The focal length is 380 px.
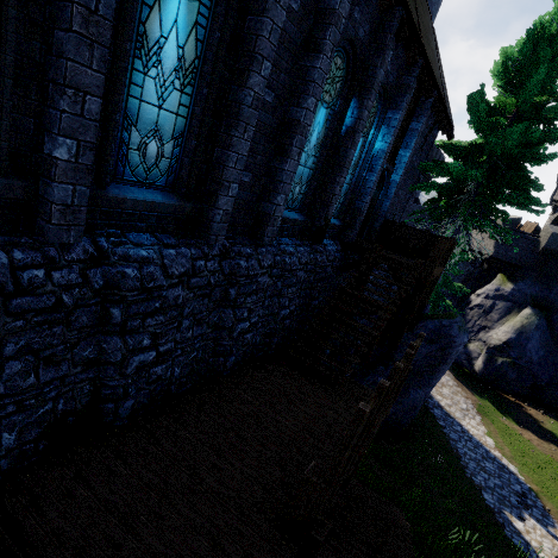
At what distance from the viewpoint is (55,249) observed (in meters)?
4.58

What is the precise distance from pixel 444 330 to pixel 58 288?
601 inches

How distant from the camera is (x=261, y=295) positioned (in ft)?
29.5

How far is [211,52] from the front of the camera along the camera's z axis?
5954 mm

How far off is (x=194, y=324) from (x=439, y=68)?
52.3ft

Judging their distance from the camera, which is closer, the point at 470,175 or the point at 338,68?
the point at 338,68

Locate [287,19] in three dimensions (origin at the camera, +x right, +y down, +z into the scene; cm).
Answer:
(10, -452, 719)

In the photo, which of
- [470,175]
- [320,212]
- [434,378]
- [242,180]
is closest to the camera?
[242,180]

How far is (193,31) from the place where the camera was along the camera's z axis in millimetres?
5635

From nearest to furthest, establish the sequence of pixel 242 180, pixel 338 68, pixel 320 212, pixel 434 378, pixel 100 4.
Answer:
pixel 100 4 → pixel 242 180 → pixel 338 68 → pixel 320 212 → pixel 434 378

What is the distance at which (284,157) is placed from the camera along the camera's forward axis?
8337 millimetres

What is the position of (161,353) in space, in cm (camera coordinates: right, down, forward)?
(-206, 132, 638)

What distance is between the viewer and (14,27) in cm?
362

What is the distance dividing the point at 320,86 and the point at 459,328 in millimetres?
12520

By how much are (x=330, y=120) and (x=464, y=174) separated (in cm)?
927

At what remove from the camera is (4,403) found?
4.13 m

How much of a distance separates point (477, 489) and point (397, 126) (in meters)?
14.8

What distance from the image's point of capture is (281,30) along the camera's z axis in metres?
7.16

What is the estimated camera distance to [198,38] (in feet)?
18.9

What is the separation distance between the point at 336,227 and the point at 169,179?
7.64 m

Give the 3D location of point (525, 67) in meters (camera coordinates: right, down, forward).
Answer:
(9.35, -8.01, 16.42)

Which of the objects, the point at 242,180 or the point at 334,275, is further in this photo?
the point at 334,275

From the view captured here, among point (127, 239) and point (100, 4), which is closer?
point (100, 4)
